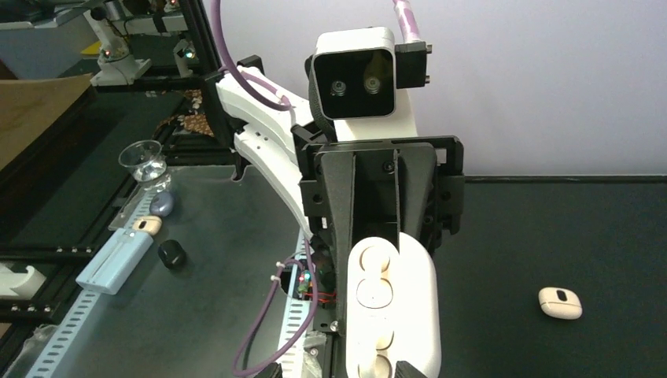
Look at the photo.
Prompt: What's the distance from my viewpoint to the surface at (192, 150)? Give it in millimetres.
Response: about 876mm

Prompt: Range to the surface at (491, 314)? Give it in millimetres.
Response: about 513mm

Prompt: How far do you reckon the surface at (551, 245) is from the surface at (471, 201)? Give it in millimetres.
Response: about 155mm

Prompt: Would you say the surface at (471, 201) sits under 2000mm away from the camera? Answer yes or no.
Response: yes

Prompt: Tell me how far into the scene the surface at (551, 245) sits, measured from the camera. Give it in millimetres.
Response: about 592mm

